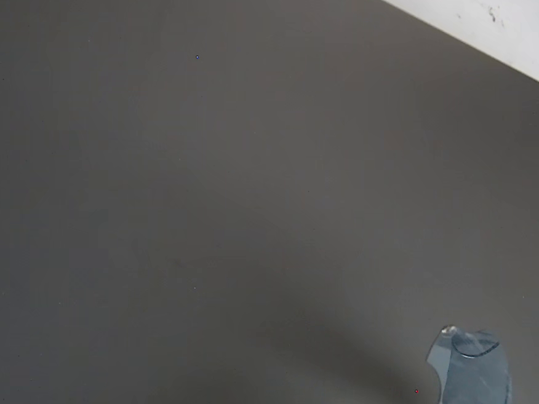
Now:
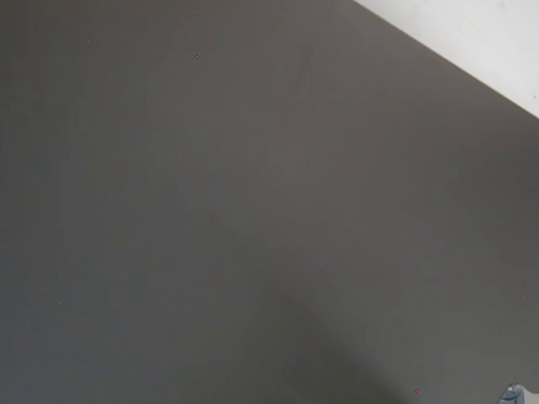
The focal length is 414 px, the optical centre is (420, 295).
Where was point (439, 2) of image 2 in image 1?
out of view
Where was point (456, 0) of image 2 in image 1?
out of view
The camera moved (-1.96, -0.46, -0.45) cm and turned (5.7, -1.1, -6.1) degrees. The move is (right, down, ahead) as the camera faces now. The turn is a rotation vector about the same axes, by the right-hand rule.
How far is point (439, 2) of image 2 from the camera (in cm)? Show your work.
Match in image 1: out of view, so can't triangulate
Depth by eye ≈ 15.1 cm
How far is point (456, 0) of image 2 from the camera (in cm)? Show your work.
Match in image 1: out of view, so can't triangulate
Depth by eye ≈ 15.6 cm
